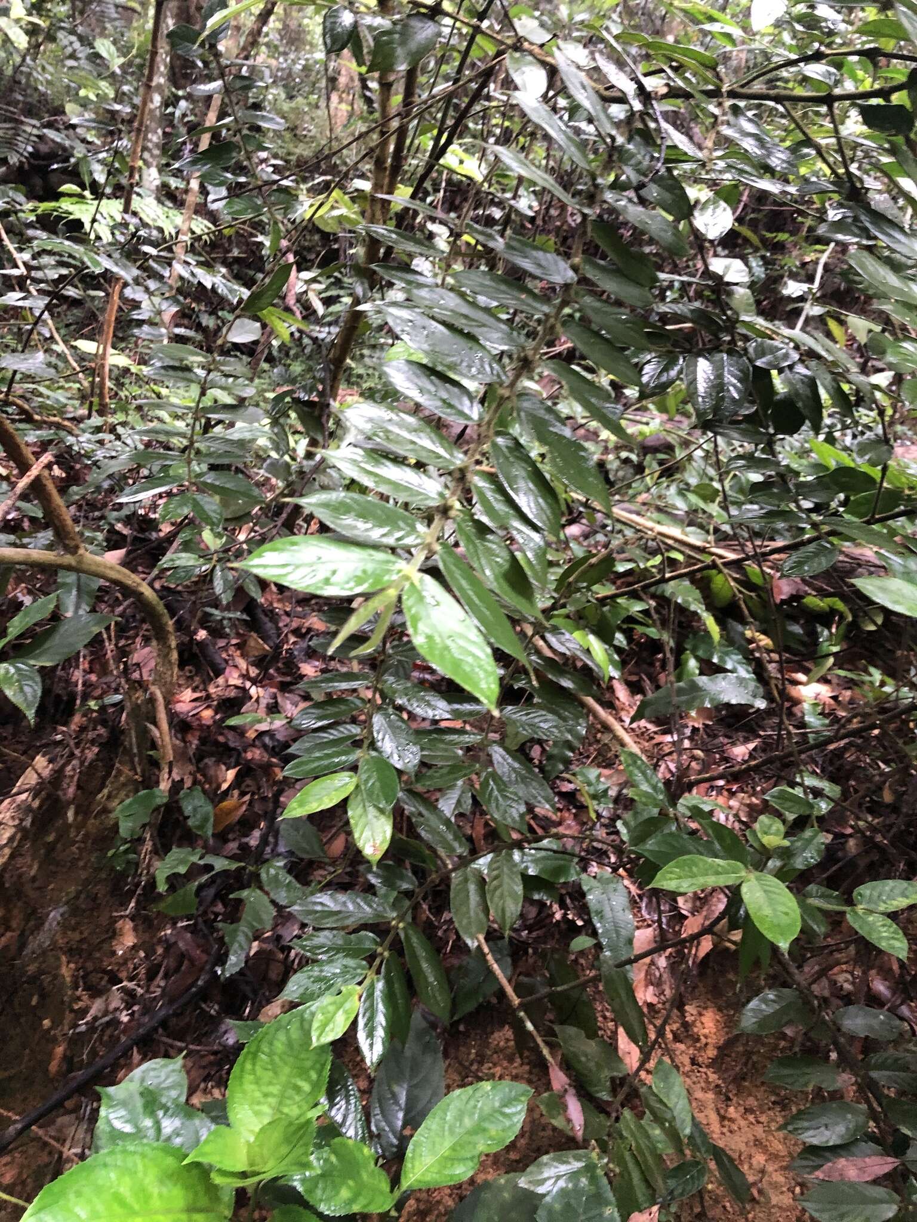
Comparing how far the brown fallen leaf near (857, 1168) and pixel (534, 515) are from the camera, the farther is the brown fallen leaf near (857, 1168).
In terms of distance to the camera, between pixel (762, 417) and pixel (418, 445) the larger belongs to pixel (762, 417).
In this image, the depth of pixel (907, 5) is roughly 20.5 inches.
The straight-line distance between pixel (418, 445) and the brown fallen leaf near (857, 1168) is 26.9 inches.
